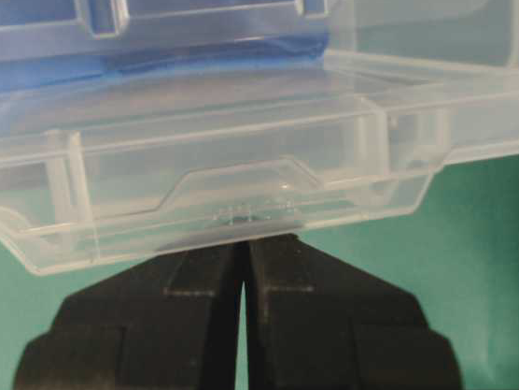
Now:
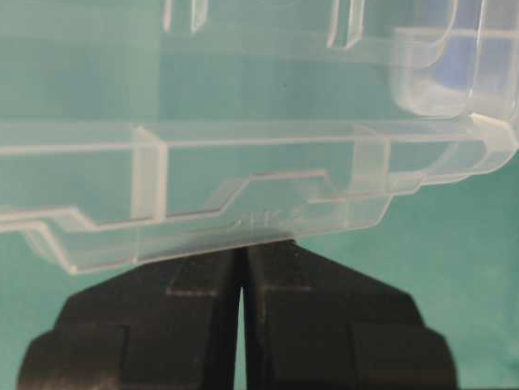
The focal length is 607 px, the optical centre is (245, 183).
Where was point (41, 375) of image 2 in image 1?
on the gripper
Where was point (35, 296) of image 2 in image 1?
out of view
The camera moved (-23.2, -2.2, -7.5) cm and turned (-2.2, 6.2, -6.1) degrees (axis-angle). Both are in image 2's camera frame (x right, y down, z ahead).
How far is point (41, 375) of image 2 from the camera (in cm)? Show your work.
In image 1: it moves with the camera, so can't triangulate
Depth ≈ 7.1 cm
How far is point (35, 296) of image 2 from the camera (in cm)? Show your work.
In image 1: out of view, so can't triangulate
Depth ≈ 32.2 cm
